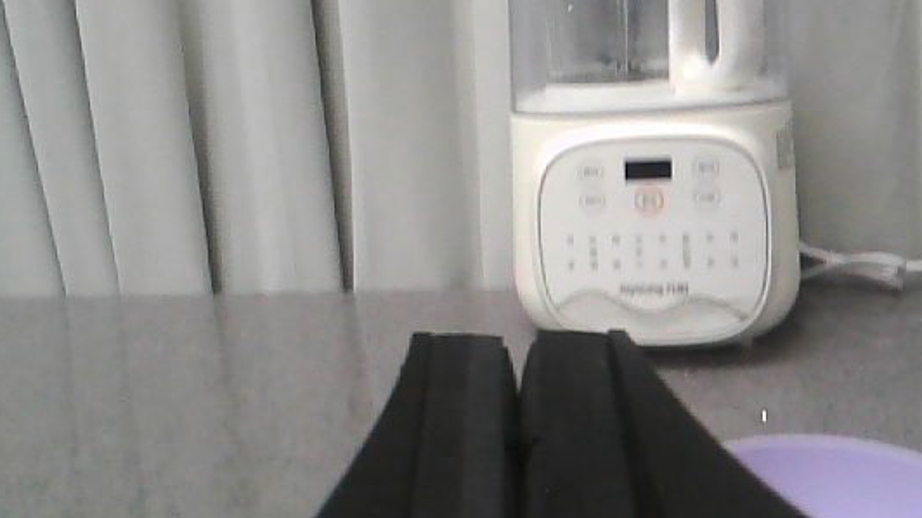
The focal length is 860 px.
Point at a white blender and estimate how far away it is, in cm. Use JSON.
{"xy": [659, 233], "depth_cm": 55.7}
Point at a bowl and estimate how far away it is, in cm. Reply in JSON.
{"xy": [912, 510], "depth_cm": 32.6}
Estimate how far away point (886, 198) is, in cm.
72.4
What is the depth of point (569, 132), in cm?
56.8
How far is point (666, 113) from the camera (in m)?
0.559
